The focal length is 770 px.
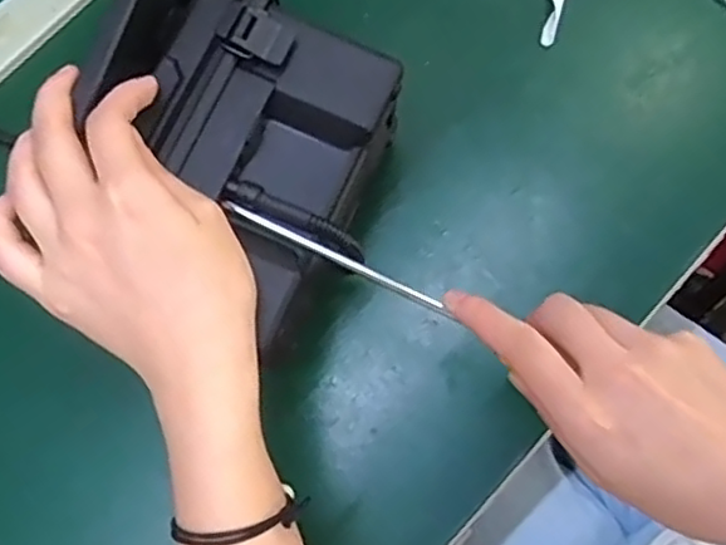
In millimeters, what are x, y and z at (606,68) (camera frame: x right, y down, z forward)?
(152, -127, 475)

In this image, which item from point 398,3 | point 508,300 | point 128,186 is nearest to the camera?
point 128,186

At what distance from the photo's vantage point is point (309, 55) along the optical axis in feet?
1.231

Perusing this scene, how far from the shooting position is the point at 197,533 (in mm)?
324

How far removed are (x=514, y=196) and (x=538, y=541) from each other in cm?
25.4

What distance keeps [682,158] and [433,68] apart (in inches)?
6.41

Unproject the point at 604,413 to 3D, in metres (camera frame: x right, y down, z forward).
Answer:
(0.098, 0.057, 0.309)

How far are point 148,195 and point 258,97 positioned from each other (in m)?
0.086

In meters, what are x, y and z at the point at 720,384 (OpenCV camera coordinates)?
(0.150, 0.047, 0.319)

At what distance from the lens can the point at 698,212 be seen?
0.459 m

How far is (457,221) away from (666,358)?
17.0cm

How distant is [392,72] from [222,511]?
0.218m

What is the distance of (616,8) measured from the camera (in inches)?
18.93

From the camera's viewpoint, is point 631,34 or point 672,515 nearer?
point 672,515

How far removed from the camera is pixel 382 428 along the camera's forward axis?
429 mm

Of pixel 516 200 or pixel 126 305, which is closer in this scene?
pixel 126 305

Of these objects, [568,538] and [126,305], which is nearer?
[126,305]

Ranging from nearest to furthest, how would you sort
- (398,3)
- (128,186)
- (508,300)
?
(128,186) → (508,300) → (398,3)

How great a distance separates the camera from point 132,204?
1.018 ft

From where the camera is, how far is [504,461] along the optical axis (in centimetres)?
41.7

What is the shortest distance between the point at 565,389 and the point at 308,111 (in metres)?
0.178

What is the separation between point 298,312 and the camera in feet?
1.376

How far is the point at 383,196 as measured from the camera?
465mm
